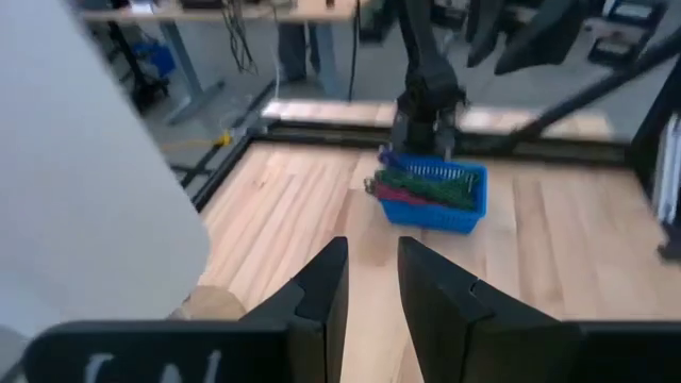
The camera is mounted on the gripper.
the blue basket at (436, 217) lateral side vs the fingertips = Right
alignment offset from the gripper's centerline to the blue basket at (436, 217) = Right by 125 millimetres, then down by 148 millimetres
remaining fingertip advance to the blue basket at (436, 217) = 366 millimetres
